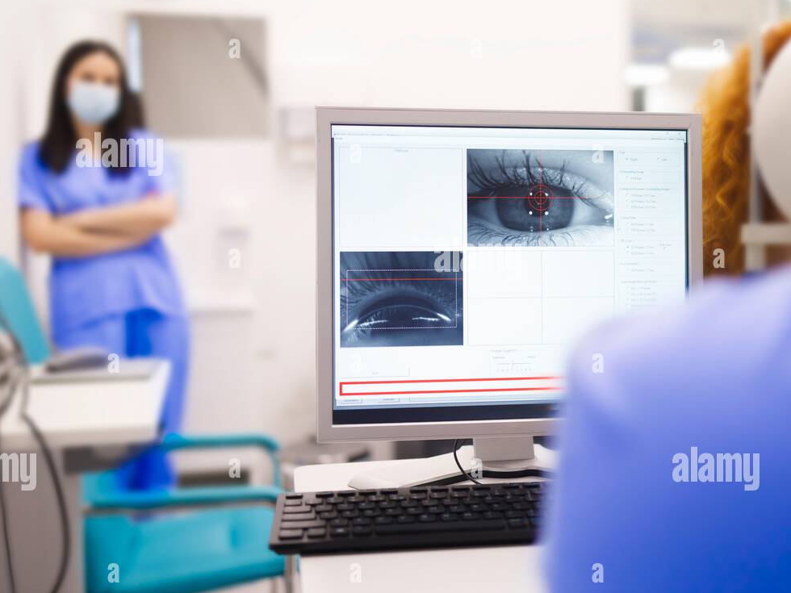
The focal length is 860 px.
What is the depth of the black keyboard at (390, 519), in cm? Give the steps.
Endpoints: (271, 526), (539, 512)
True span ~ 26.9 cm
Span in pixels = sqrt((539 - 271)**2 + (526 - 512)**2) = 268 px
Depth = focal length * true span / span in pixels = 860 * 26.9 / 268 = 86.3 cm
